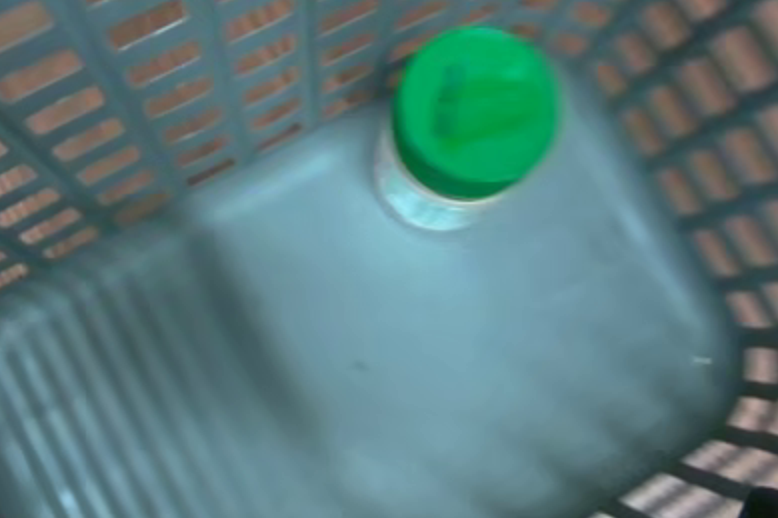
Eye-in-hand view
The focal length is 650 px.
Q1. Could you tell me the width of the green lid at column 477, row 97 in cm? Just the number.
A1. 6.3

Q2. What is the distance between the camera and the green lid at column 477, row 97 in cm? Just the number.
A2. 25.4

